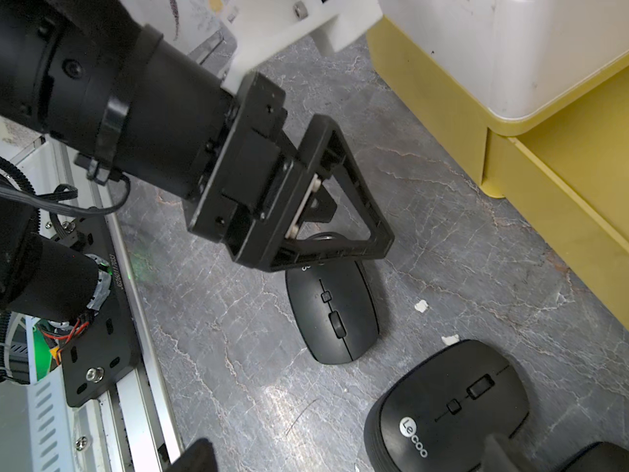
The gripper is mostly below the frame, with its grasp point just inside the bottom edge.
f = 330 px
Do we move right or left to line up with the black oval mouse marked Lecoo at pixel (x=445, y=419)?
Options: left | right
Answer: right
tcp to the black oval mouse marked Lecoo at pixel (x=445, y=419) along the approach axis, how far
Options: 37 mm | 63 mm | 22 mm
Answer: 63 mm
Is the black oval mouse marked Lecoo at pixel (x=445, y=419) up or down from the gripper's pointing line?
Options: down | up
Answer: down
